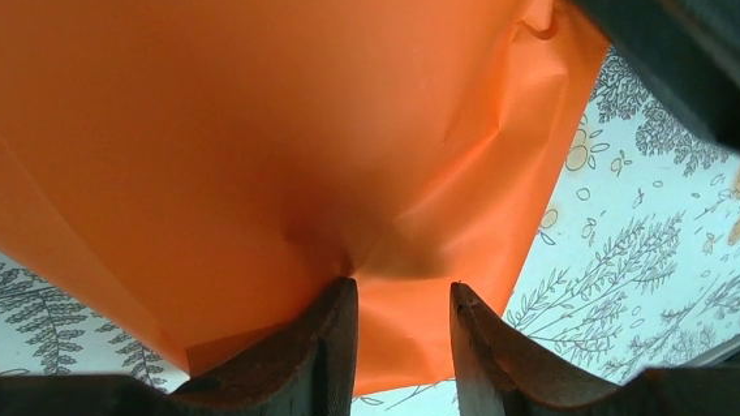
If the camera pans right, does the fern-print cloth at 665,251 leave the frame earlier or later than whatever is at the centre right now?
later
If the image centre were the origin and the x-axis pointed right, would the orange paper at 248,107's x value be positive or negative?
negative
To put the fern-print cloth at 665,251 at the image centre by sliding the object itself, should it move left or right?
left
